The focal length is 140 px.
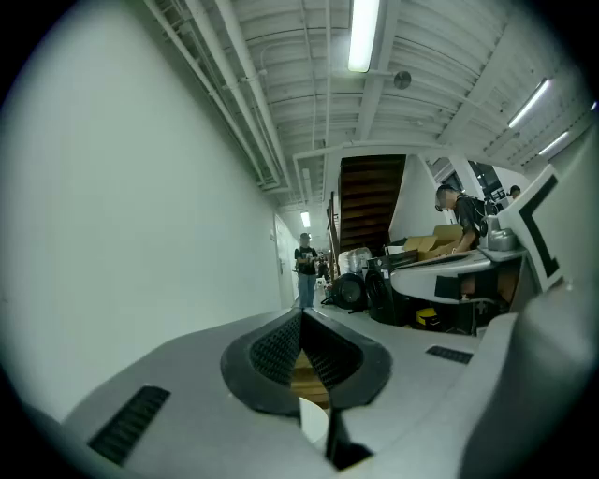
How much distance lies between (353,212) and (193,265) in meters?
2.938

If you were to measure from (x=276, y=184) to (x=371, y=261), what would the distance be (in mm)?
1900

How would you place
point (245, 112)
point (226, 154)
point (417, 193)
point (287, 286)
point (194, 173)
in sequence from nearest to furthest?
point (194, 173), point (245, 112), point (226, 154), point (417, 193), point (287, 286)

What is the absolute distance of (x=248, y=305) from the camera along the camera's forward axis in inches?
53.05

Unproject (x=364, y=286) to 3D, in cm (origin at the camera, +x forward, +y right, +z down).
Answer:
(189.8, 92.9, 69.4)

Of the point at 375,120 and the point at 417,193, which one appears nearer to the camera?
the point at 375,120

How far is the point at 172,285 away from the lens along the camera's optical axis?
57.1cm

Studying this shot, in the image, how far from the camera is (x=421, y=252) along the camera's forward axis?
5.182ft

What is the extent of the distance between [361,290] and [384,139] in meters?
2.270

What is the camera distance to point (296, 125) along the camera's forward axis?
1582 millimetres

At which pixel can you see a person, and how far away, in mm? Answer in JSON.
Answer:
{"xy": [305, 268], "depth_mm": 2483}

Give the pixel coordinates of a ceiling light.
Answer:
[360, 38]

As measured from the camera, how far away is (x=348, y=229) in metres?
3.370

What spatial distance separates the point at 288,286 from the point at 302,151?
9.147 ft

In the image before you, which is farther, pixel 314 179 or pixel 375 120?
pixel 314 179

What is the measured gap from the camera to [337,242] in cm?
360.9

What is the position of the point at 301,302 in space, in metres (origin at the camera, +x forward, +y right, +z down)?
(2.489, 0.024, 1.180)

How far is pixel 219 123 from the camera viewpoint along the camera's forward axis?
1.087 metres

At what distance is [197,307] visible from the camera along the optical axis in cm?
71.5
